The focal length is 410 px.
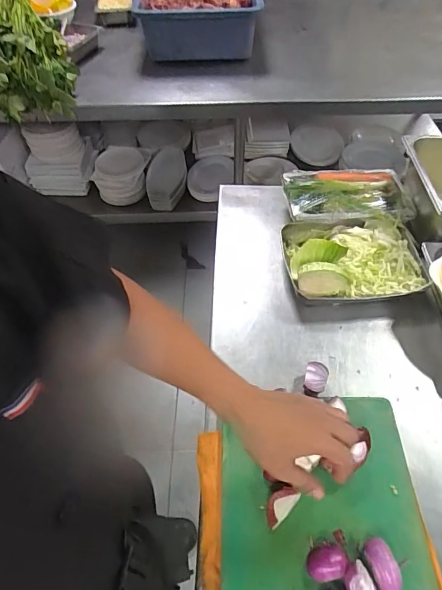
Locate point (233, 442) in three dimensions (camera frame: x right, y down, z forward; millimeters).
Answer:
(19, 208, 600)

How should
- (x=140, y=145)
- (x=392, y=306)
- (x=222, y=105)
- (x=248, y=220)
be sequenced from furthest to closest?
(x=140, y=145)
(x=222, y=105)
(x=248, y=220)
(x=392, y=306)

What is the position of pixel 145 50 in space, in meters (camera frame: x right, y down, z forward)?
(-0.267, -0.869, 1.426)

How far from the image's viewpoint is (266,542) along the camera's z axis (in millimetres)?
530

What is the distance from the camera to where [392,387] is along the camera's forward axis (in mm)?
666

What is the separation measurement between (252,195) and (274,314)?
0.339m

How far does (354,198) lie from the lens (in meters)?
0.825

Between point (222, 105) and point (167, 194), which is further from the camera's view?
point (167, 194)

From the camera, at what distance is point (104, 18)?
1.598m

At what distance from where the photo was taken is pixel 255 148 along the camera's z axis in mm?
1826

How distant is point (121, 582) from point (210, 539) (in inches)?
8.86

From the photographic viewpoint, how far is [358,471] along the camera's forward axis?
0.564 m

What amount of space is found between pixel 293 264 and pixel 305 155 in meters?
1.219

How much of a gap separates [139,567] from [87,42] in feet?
5.402

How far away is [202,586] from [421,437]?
1.189ft

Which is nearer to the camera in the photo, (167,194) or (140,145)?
(167,194)

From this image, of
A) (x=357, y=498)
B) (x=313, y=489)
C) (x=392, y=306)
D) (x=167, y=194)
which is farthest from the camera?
(x=167, y=194)

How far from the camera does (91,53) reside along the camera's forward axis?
1443mm

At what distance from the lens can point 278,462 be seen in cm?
46.7

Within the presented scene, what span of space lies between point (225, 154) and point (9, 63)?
0.931m

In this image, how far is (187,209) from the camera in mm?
1694

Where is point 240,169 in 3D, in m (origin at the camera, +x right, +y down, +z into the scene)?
(0.079, -0.515, 1.658)

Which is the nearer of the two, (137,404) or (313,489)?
(313,489)
